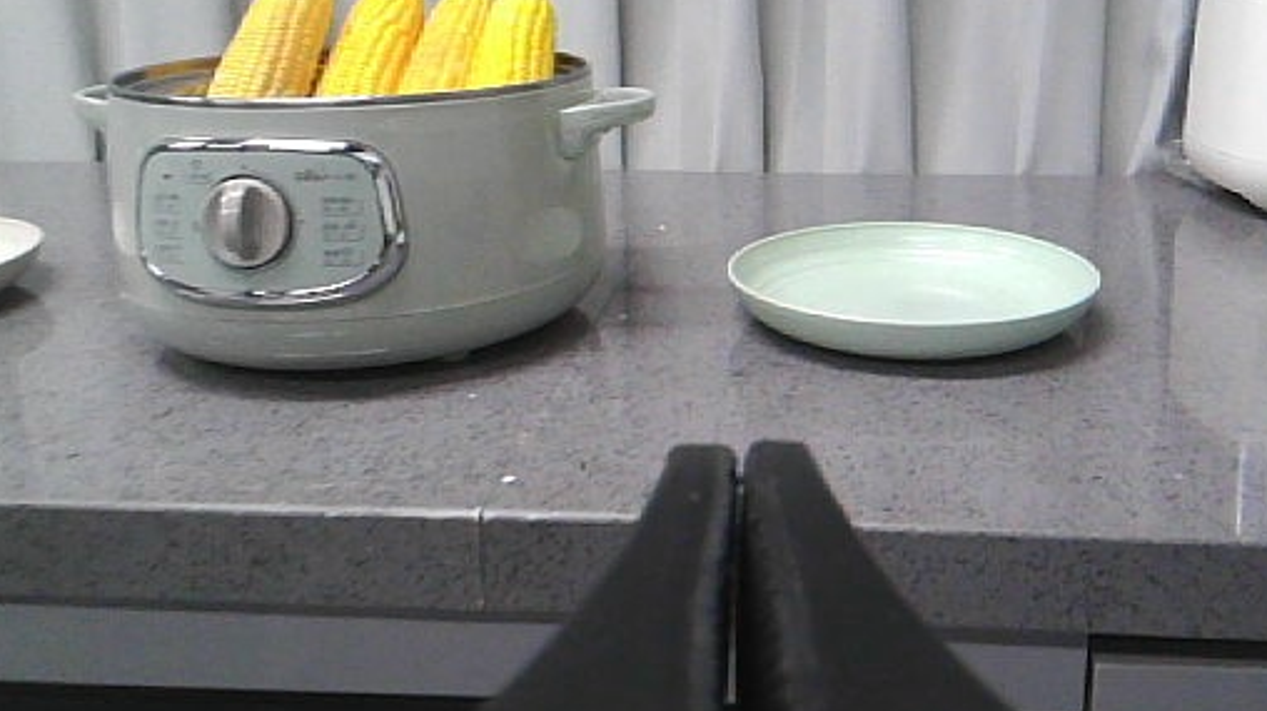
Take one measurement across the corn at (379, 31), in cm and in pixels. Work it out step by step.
Real size ≈ 3.9 cm
Edge pixels: (347, 19), (414, 46)
Size in pixels = √((414 - 347)² + (46 - 19)²) = 72 px
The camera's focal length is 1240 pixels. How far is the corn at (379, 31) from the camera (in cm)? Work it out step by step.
Depth = focal length · real size / size in pixels = 1240 · 3.9 / 72 = 67.2 cm
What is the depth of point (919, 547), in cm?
44.6
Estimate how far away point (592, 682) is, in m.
0.08
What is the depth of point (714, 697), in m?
0.07
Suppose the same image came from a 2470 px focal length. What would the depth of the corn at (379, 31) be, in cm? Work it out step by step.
Depth = focal length · real size / size in pixels = 2470 · 3.9 / 72 = 133.8 cm
